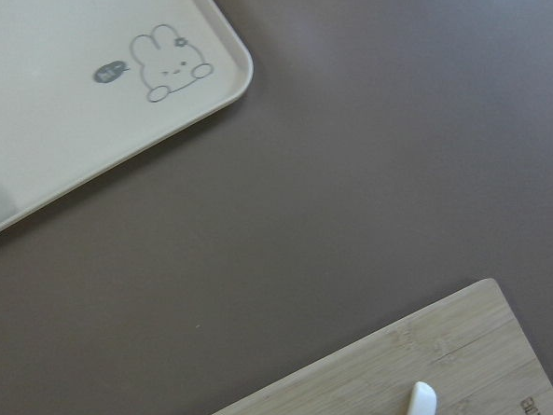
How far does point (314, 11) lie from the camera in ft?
1.296

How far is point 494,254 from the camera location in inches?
13.61

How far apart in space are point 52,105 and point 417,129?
0.986ft

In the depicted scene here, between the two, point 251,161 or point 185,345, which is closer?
point 185,345

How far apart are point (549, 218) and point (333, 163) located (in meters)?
0.186

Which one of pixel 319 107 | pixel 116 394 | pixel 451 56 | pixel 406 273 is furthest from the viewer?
pixel 451 56

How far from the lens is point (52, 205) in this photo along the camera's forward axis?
0.327 m

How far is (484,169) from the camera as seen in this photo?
1.200ft

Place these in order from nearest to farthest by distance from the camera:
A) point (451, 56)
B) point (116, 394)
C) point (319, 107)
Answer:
point (116, 394), point (319, 107), point (451, 56)

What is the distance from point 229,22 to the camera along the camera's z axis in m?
0.385

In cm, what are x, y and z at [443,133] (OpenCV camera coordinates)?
(14.3, -6.3, 37.2)

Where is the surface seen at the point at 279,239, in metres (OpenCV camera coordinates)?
(0.002, 0.025, 0.335)

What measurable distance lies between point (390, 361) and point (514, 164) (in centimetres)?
20.2

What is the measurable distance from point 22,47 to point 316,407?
0.363 metres

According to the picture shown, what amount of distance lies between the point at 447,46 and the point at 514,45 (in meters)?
0.066

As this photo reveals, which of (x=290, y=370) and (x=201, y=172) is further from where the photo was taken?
(x=201, y=172)

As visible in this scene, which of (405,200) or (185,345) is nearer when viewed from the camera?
(185,345)

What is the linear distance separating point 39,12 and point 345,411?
400 millimetres

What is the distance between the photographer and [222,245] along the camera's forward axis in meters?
0.330

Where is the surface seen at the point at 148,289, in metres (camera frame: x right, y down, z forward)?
(-0.093, 0.060, 0.316)

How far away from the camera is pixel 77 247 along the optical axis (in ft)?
1.050

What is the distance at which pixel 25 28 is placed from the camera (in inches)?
14.34

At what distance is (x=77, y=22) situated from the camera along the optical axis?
14.58 inches
